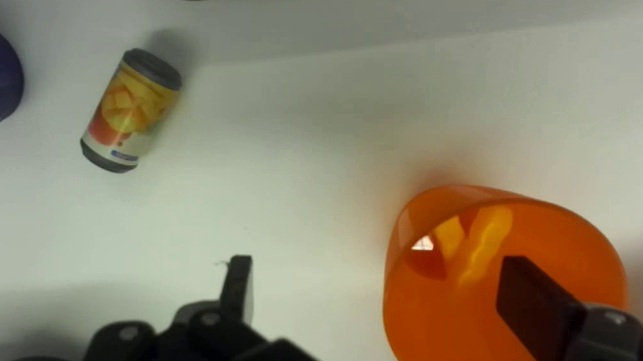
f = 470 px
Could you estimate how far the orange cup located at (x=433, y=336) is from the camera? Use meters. It's about 0.214 meters away.
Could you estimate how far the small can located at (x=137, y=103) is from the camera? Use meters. It's about 0.202 meters away.
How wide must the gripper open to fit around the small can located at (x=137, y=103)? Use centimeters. Roughly 2.6 centimeters.
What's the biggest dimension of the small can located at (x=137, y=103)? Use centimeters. 5.5 centimeters end to end.
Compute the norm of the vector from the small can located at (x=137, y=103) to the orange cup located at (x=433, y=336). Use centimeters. Around 16.8 centimeters, point to point.
